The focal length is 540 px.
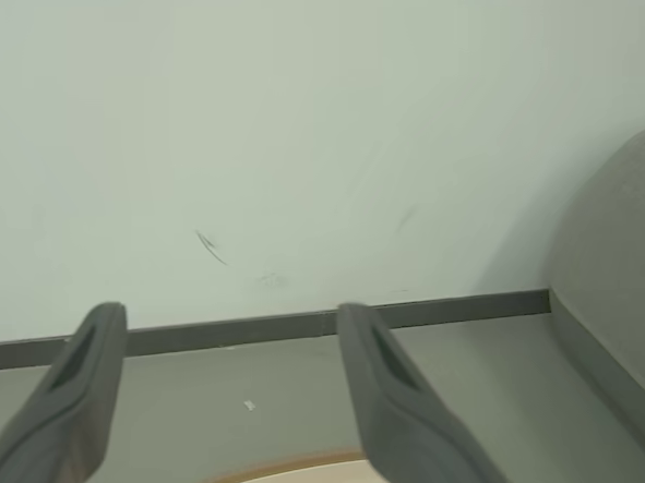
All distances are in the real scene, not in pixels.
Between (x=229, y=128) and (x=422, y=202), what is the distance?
0.839 feet

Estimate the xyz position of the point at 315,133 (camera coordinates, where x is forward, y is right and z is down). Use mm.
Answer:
(599, -9, -117)

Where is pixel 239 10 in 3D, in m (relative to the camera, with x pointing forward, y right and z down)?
(0.511, -0.079, -0.218)

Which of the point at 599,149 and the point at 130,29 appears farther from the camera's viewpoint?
the point at 599,149

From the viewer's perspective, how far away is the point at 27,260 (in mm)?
609

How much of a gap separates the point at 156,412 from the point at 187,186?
0.905ft

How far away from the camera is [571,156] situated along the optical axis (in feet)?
2.234

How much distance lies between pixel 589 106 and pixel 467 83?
0.151 meters

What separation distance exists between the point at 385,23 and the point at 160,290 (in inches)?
16.17

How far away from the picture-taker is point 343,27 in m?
0.542

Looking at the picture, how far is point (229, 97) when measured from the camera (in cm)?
55.6

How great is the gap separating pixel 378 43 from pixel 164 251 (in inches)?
13.30

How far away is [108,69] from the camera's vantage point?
0.512 m

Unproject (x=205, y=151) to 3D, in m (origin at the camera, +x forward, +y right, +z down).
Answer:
(0.583, -0.129, -0.100)

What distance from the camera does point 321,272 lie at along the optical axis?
28.18 inches

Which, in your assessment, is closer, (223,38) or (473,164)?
(223,38)

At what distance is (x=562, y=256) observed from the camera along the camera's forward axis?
2.396 ft

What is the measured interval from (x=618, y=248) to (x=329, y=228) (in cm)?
32.4

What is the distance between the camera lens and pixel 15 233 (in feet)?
1.920

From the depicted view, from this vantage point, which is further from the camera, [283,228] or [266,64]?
[283,228]

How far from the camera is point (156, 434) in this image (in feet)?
1.929
